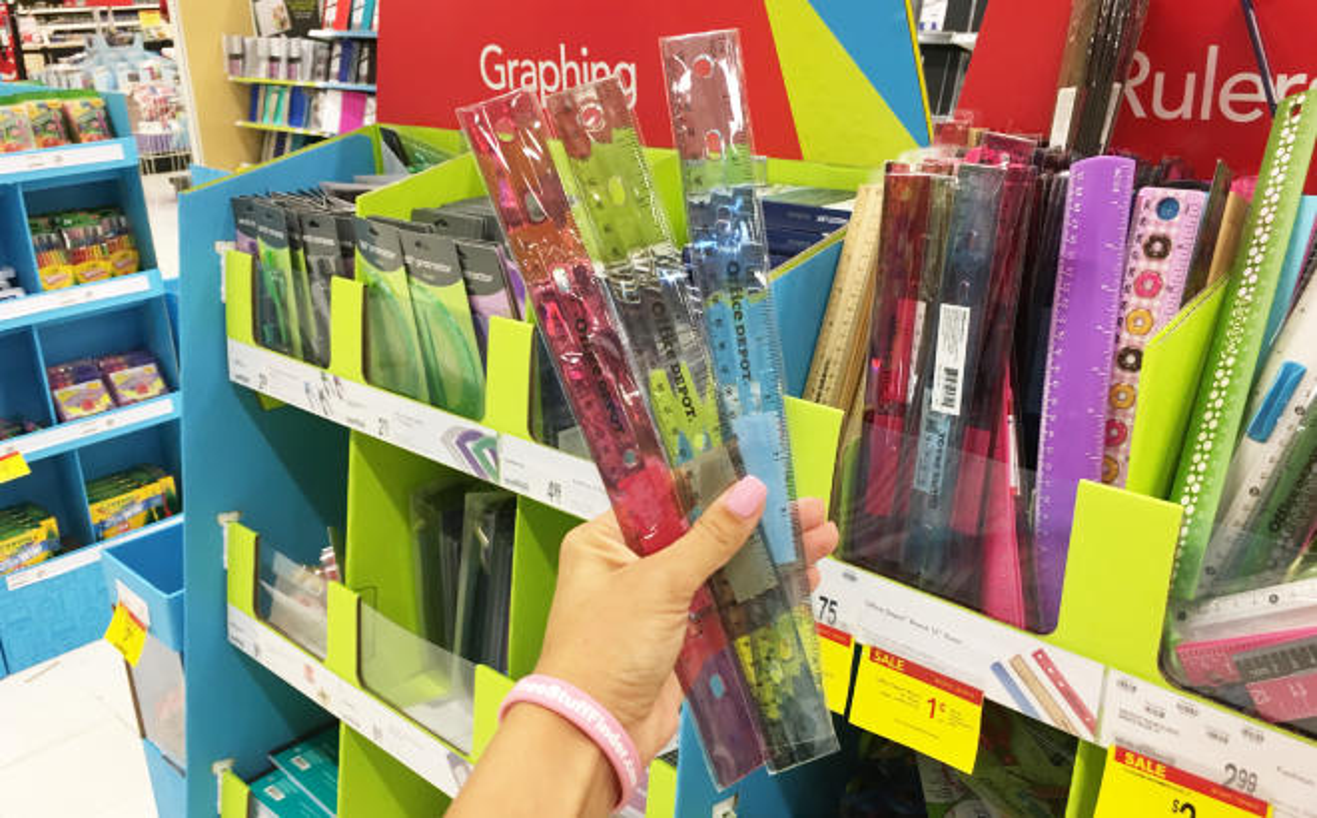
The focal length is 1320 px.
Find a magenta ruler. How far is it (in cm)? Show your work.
Location: (607, 402)
Edges: (493, 102), (745, 773)
Span in pixels = sqrt((745 - 493)^2 + (773 - 102)^2) = 717 px
Actual span ≈ 34.6 cm
Distance = focal length * actual span / span in pixels = 1320 * 34.6 / 717 = 63.7 cm
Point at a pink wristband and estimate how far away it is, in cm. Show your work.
Location: (585, 725)
Edges: (523, 679), (639, 773)
Span in pixels = sqrt((639 - 523)^2 + (773 - 679)^2) = 149 px
Actual span ≈ 7.0 cm
Distance = focal length * actual span / span in pixels = 1320 * 7.0 / 149 = 62.0 cm
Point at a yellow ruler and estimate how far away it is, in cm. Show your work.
Location: (849, 308)
Edges: (829, 406), (873, 186)
Span in pixels = sqrt((873 - 829)^2 + (406 - 186)^2) = 224 px
Actual span ≈ 12.8 cm
Distance = focal length * actual span / span in pixels = 1320 * 12.8 / 224 = 75.4 cm
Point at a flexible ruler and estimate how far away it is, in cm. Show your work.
Location: (745, 336)
Edges: (697, 36), (811, 755)
Span in pixels = sqrt((811 - 697)^2 + (755 - 36)^2) = 728 px
Actual span ≈ 35.4 cm
Distance = focal length * actual span / span in pixels = 1320 * 35.4 / 728 = 64.2 cm
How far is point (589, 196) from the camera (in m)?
0.65
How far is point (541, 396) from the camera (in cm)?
84.7
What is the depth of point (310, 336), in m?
1.04
